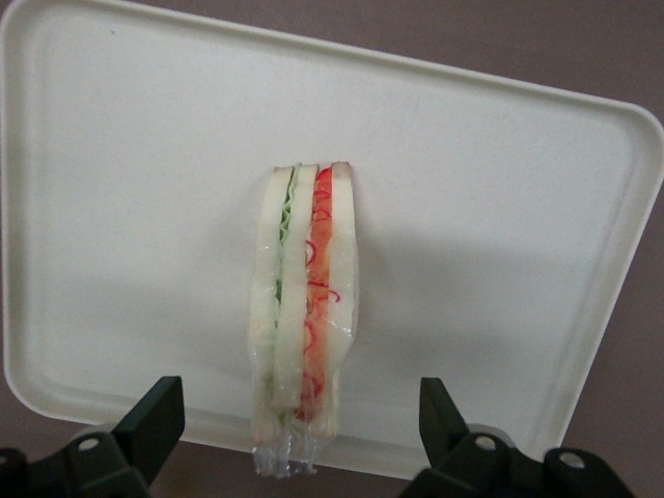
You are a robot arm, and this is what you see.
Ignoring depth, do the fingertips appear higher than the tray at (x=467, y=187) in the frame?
No.

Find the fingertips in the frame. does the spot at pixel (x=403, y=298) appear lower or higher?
In the frame, the spot at pixel (x=403, y=298) appears higher than the fingertips.

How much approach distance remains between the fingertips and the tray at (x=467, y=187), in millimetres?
Roughly 92 millimetres ahead of the tips.

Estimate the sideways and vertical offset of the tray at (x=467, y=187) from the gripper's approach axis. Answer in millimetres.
Shift 92 millimetres right and 79 millimetres up.

